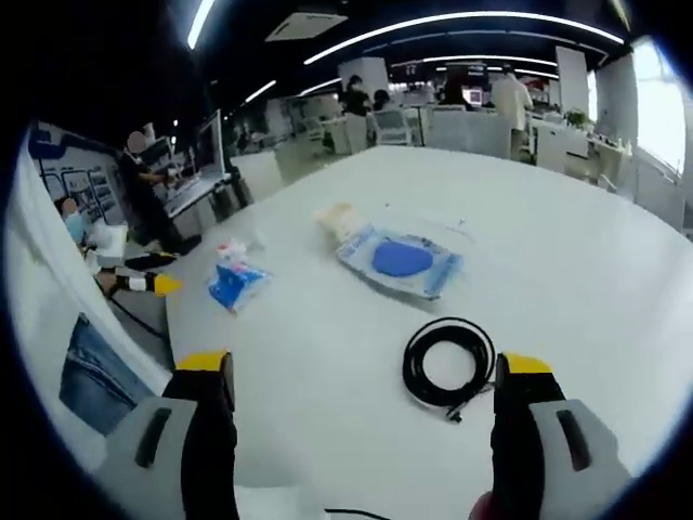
I want to know how far the surface at (533, 242) is from the camera. I need it in millimeters.
357 mm
Which of the two, the surface at (417, 111) or the surface at (364, 430), is further from the camera?
the surface at (417, 111)
The surface at (214, 120) and the surface at (388, 362): which one is nearer to the camera?
the surface at (388, 362)
Is the surface at (252, 260) or is the surface at (395, 431) the farther one from the camera?
the surface at (252, 260)
Give the 3D distance separating the surface at (214, 120) and the surface at (417, 111). I need it in millimeters.
3373 mm
